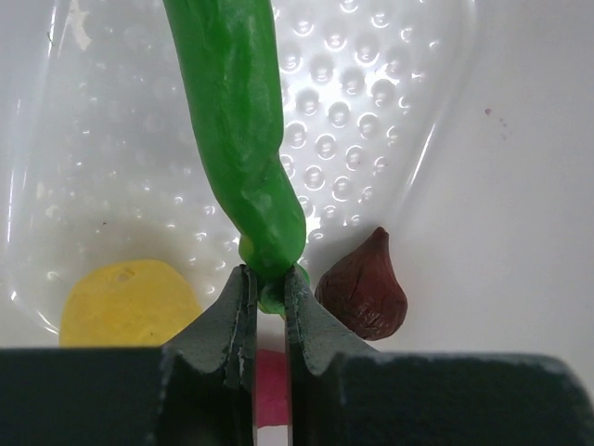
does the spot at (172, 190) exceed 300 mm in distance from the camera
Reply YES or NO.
NO
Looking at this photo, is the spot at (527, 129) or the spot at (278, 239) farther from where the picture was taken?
That would be the spot at (527, 129).
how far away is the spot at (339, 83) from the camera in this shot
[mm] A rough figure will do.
The depth is 213 mm.
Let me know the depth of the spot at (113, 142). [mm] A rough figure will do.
It's 208 mm away.
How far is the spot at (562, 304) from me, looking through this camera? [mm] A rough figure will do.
It's 281 mm away.
